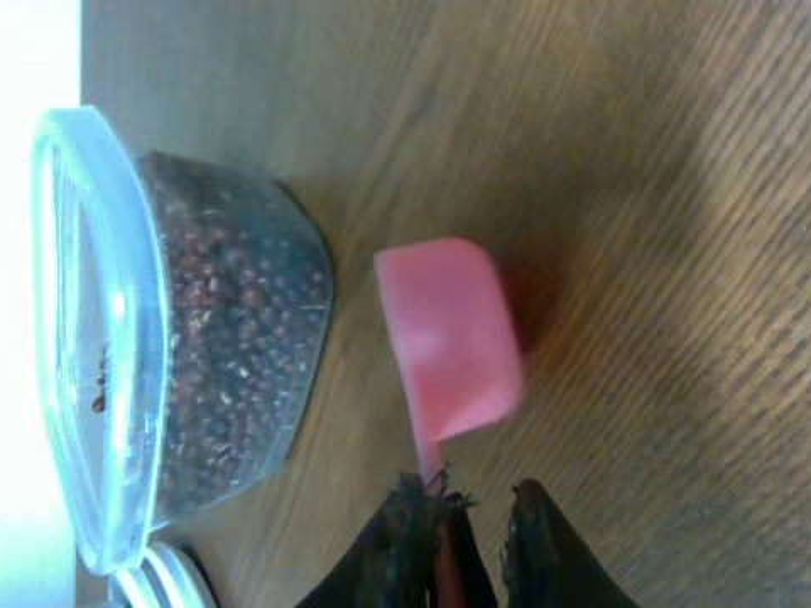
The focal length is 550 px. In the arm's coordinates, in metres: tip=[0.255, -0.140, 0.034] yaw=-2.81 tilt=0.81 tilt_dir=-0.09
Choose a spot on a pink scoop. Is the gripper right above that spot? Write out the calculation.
Pink scoop: pixel (484, 374)
Spot straight below the gripper: (615, 435)
Offset right in the image ≈ -0.020 m
Offset up in the image ≈ 0.015 m
Image right, in the arm's axes = (cos(yaw), sin(yaw)) = (cos(-2.81), sin(-2.81)) = (-0.946, -0.326)
Image up, in the arm's axes = (-sin(yaw), cos(yaw)) = (0.326, -0.946)
Move = offset right · image right + offset up · image up = -0.020 · (-0.946, -0.326) + 0.015 · (0.326, -0.946) = (0.024, -0.008) m
Goal = tip + move = (0.255, -0.140) + (0.024, -0.008) = (0.279, -0.148) m
Length of the move = √(0.024² + (-0.008)²) = 0.025 m
Lined up (within 0.02 m)? 0.025 ≥ 0.02, so no
